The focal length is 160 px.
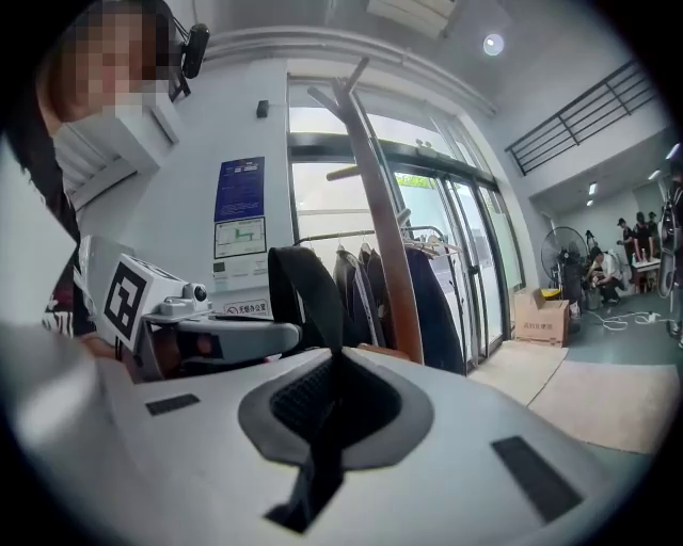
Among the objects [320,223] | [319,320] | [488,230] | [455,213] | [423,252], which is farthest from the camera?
[488,230]

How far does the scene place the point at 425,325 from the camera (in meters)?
0.652

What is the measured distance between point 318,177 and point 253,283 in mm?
1108

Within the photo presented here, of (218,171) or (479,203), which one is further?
(479,203)

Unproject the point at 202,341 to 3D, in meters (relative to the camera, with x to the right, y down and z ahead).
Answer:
(-0.121, 0.061, 0.107)

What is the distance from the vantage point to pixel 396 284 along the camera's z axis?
19.4cm

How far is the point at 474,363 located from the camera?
1.430m

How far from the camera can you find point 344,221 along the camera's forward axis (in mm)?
1321

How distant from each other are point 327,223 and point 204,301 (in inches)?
47.38

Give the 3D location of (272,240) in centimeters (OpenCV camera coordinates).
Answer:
(-37.0, -16.8, 81.3)

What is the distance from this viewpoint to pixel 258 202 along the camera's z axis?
82.1 centimetres

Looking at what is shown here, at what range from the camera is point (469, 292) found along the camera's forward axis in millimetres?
1503

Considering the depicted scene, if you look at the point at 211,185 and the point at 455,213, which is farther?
the point at 455,213

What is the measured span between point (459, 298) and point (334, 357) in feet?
3.931

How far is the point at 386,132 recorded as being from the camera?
5.582 feet

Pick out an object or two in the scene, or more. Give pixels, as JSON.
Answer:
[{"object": "standing fan", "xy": [556, 260]}]

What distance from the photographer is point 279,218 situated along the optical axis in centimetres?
84.0

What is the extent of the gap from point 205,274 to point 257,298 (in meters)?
0.323
